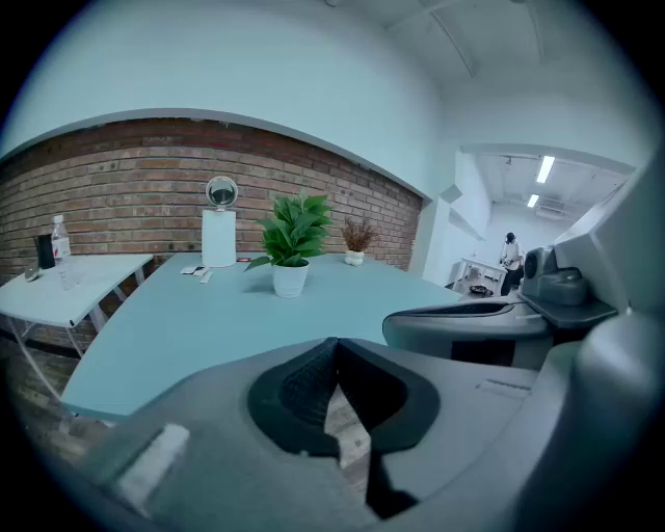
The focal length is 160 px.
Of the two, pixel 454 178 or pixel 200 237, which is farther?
pixel 454 178

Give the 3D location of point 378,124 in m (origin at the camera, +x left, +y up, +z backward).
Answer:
(-0.310, 0.977, -0.855)

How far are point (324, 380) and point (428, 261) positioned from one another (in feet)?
6.206

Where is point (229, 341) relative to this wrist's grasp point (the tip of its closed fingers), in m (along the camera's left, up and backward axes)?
(0.193, -0.083, -0.120)

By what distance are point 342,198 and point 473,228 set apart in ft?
11.334

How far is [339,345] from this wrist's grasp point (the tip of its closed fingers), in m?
0.013

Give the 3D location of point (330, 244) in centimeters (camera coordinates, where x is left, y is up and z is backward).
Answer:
(2.2, 13.5, -108.1)

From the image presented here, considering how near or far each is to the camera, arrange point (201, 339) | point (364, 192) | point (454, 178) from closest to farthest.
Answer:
point (201, 339) → point (364, 192) → point (454, 178)

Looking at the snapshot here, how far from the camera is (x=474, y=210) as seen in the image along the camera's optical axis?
258.3 cm

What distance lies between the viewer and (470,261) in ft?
10.571

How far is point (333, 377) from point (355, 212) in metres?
1.134

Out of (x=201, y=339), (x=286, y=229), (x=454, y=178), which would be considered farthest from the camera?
(x=454, y=178)

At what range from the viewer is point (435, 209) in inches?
58.24

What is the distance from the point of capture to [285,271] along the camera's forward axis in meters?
0.376

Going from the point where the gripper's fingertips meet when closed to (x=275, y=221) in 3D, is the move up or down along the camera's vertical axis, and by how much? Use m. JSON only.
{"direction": "up", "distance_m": 0.144}

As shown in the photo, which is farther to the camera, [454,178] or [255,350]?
[454,178]

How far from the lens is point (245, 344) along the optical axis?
0.234 m

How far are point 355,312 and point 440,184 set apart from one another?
1.786 metres

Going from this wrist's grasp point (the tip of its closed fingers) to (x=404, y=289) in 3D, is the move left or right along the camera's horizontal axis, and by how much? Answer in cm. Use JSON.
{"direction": "right", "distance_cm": 27.9}

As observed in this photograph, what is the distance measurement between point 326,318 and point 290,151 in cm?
88.3

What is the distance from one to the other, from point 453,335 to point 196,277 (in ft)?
1.984

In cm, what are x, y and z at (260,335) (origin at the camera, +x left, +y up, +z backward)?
(13.9, -13.4, -26.5)

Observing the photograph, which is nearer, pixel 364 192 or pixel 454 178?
pixel 364 192

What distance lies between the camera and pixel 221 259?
52.3 centimetres

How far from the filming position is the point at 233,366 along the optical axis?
0.062m

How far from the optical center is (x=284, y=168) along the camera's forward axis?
2.507ft

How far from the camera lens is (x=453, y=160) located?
1.240 metres
